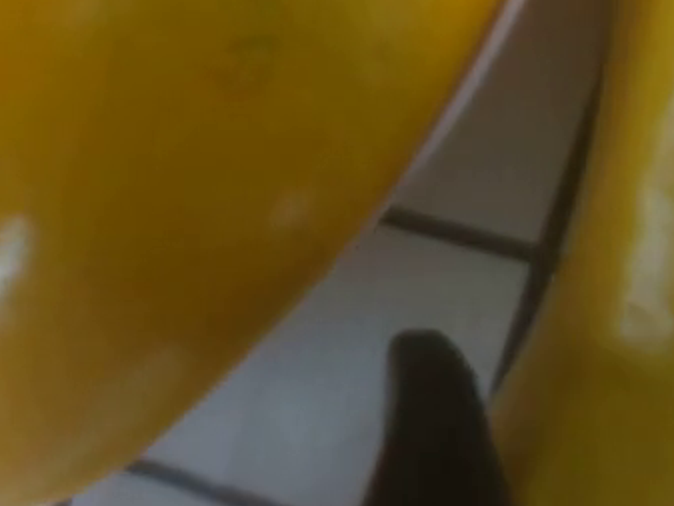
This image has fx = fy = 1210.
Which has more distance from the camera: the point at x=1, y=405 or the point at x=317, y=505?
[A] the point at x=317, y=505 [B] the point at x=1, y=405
[A]
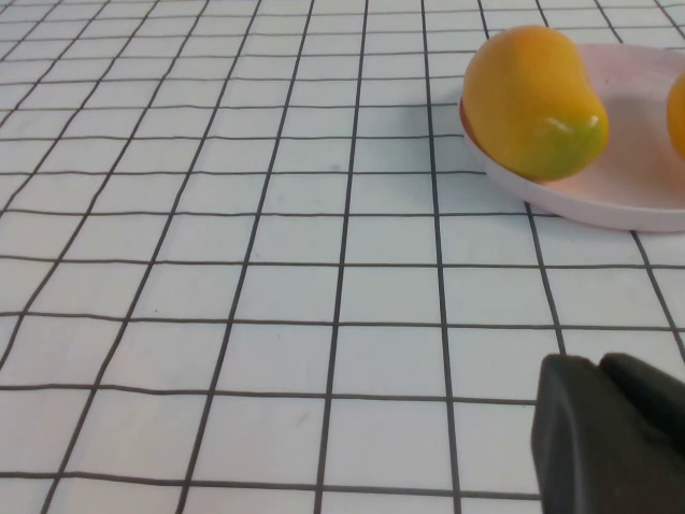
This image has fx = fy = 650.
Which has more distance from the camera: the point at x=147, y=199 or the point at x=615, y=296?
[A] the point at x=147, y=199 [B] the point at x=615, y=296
[A]
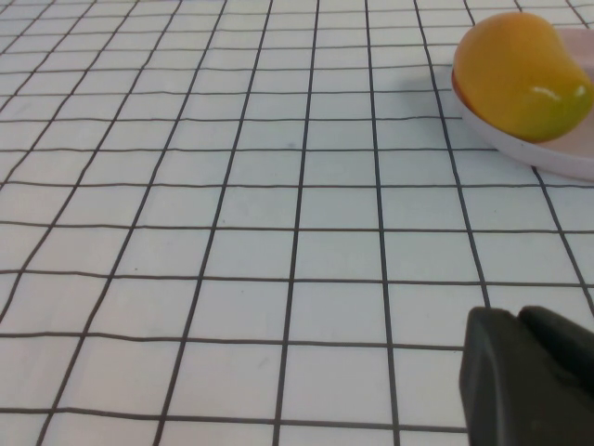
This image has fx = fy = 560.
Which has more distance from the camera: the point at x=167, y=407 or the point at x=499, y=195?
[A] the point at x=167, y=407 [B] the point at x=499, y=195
[B]
